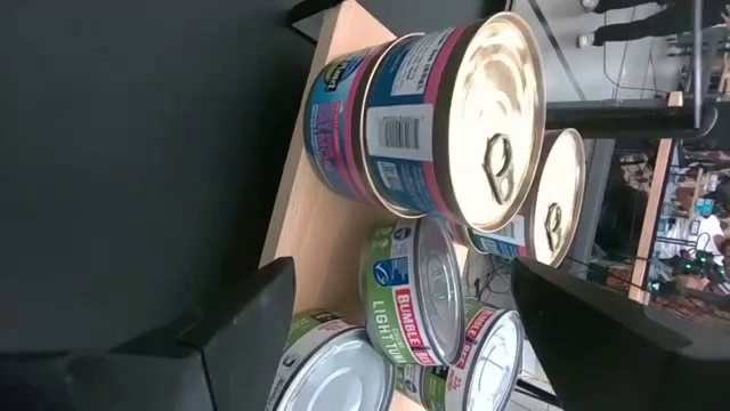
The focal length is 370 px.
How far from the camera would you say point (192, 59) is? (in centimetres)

I'd estimate 17.9 centimetres.

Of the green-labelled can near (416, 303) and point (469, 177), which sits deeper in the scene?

Probably the green-labelled can near (416, 303).

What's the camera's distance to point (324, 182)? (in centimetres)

The depth is 19.4 centimetres.

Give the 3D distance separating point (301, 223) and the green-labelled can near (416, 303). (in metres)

Roughly 0.070 metres in a straight line.

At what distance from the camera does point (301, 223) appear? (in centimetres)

That's 19.1 centimetres.

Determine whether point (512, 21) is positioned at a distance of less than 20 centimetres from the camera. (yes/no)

Yes

